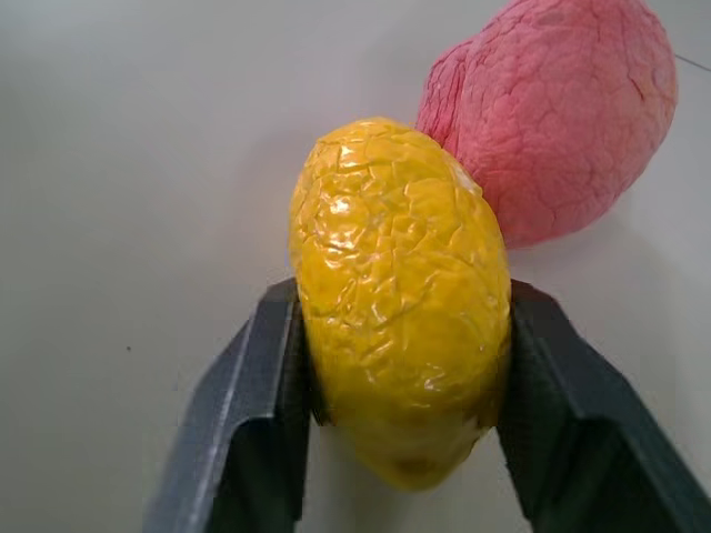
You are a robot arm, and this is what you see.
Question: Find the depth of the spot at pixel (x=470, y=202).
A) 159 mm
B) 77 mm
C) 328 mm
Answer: B)

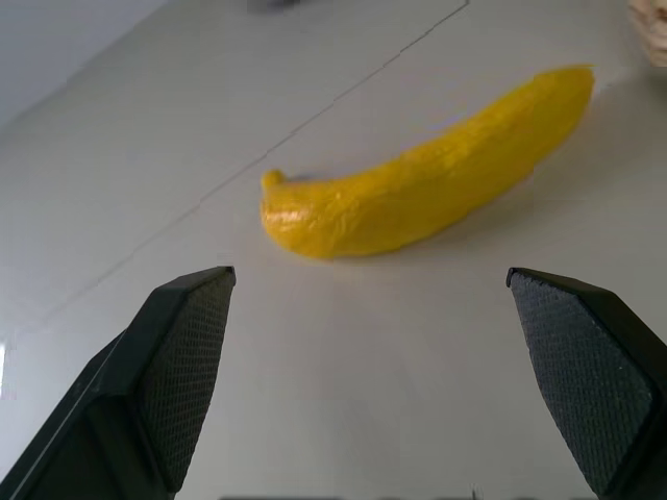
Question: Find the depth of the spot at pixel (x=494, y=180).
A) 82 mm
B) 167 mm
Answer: B)

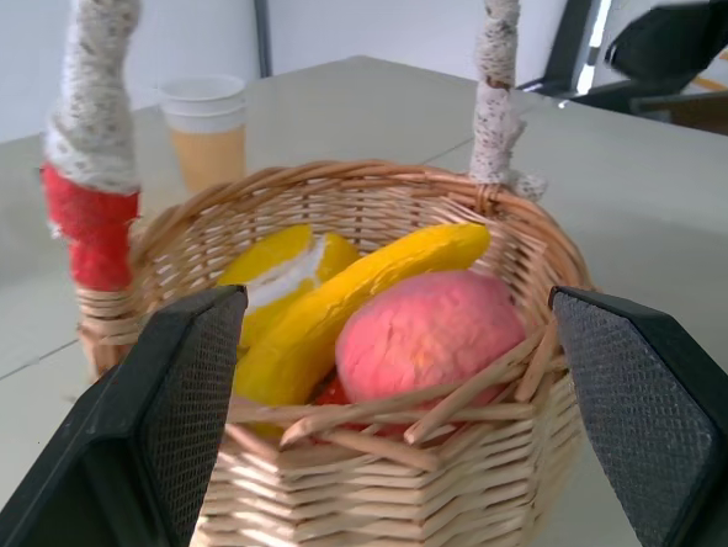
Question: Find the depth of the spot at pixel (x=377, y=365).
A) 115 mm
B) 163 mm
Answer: B)

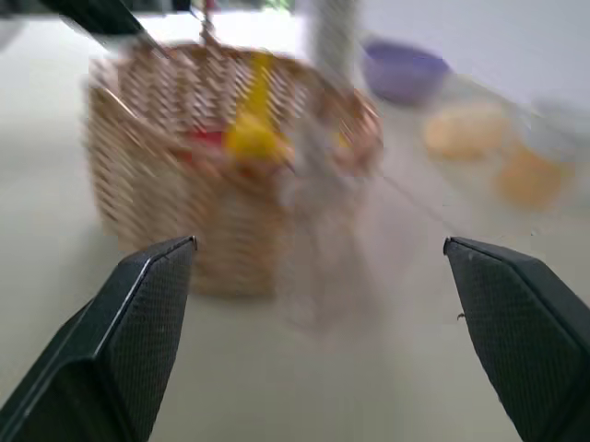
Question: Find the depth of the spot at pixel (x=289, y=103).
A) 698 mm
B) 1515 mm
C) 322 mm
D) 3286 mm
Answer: C)

